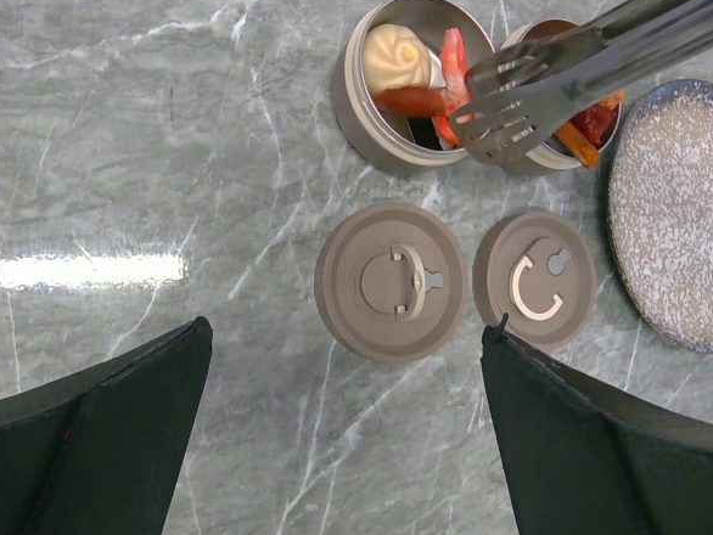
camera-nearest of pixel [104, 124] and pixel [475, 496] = pixel [104, 124]
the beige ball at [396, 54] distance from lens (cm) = 32.2
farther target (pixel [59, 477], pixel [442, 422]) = pixel [442, 422]
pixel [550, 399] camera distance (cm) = 9.2
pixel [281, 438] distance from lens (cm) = 32.2
